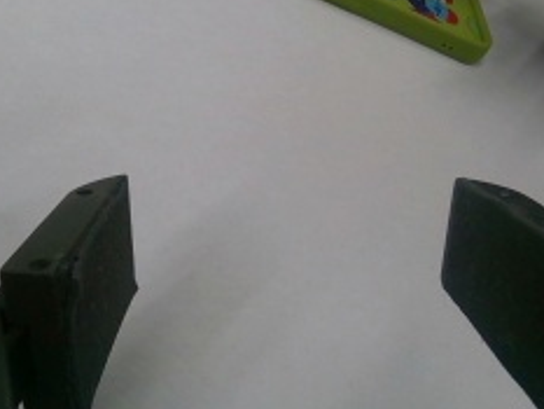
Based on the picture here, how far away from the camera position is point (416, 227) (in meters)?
0.206

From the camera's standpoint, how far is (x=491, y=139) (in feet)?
0.879

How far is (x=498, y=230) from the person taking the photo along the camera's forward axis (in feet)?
0.303

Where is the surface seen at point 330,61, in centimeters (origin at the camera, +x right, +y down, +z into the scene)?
(2.8, -6.9, 24.8)

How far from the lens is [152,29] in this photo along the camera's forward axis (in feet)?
0.683

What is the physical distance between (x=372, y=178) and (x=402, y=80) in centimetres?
8.0

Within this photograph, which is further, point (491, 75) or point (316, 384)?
point (491, 75)

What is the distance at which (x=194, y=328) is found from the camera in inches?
5.61

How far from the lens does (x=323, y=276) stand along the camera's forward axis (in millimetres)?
172

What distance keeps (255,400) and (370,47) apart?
0.653 ft

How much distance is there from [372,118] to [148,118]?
0.107 meters

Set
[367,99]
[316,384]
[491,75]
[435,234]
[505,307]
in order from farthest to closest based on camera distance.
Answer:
1. [491,75]
2. [367,99]
3. [435,234]
4. [316,384]
5. [505,307]

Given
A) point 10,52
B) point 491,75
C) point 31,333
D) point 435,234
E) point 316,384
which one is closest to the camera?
point 31,333

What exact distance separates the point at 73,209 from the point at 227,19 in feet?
0.569

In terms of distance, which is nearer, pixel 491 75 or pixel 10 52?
pixel 10 52

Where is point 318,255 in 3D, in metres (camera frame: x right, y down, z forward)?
(0.016, 0.018, 0.177)

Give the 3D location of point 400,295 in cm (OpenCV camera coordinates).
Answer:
(4.5, 3.2, 18.2)

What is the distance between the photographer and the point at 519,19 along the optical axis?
14.84 inches

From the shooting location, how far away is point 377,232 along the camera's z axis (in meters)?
0.195

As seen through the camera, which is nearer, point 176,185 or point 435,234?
point 176,185

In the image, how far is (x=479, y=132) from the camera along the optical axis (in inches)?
10.54

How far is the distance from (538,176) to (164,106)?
0.194 meters

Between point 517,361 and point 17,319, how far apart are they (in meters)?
0.079
